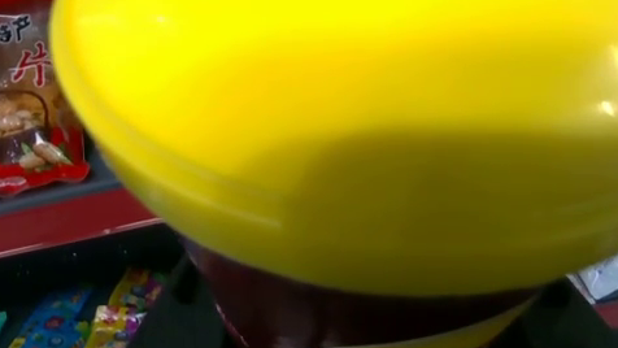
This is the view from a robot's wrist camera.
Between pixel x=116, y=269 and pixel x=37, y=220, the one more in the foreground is pixel x=37, y=220.
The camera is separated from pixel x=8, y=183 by 431 mm.
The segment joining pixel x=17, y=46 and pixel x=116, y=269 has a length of 526 mm.
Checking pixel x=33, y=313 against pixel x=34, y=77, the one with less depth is pixel x=34, y=77.
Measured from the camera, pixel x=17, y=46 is 468 mm away.
